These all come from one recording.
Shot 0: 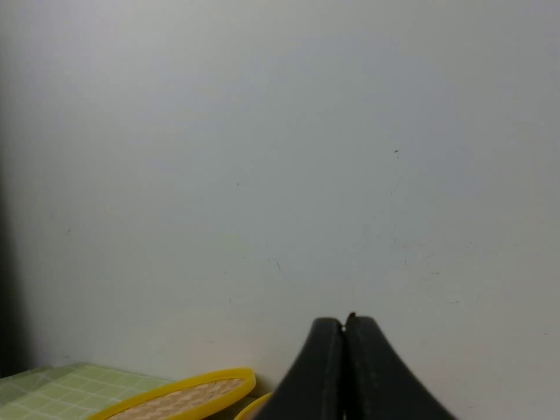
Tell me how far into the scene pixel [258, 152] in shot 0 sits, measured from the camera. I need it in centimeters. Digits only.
74.4
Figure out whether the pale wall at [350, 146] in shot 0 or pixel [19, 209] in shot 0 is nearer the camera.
pale wall at [350, 146] in shot 0
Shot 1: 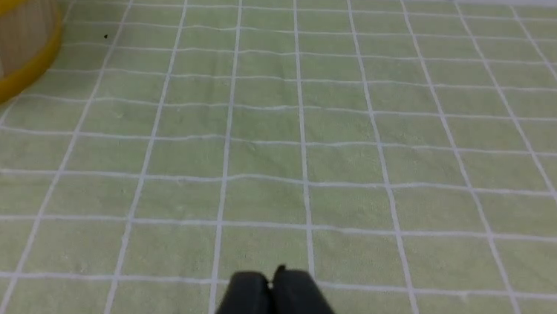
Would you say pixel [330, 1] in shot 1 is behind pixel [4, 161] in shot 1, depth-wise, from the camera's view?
yes
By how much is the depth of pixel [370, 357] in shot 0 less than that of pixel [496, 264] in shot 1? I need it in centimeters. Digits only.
25.5
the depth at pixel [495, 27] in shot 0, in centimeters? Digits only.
54.4
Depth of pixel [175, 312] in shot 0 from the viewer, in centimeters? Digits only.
91.5
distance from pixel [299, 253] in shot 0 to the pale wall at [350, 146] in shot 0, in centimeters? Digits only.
17.6
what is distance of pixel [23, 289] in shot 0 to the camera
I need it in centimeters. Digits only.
111.0
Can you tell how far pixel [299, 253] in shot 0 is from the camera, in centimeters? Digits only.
75.1
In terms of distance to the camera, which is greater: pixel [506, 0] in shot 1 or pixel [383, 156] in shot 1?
pixel [506, 0] in shot 1
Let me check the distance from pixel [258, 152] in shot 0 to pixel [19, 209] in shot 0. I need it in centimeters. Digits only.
56.0
